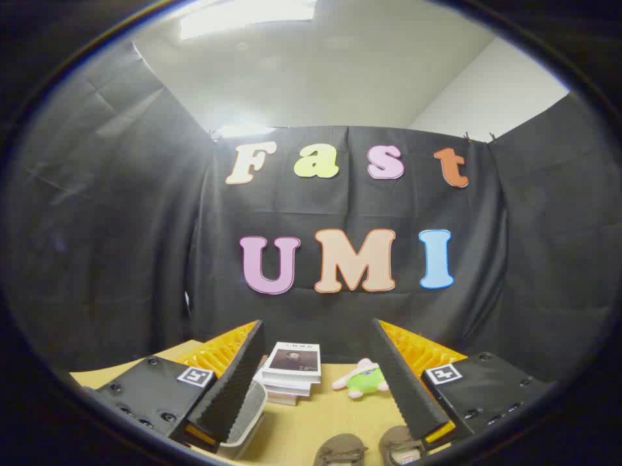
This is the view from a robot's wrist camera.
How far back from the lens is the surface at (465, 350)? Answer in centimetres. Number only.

68.4

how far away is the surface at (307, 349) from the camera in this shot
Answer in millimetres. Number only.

661

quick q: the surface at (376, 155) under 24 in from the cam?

No.

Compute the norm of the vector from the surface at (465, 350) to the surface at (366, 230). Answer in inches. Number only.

35.5

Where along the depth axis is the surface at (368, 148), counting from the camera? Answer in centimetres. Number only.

110.7

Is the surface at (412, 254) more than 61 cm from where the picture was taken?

Yes.

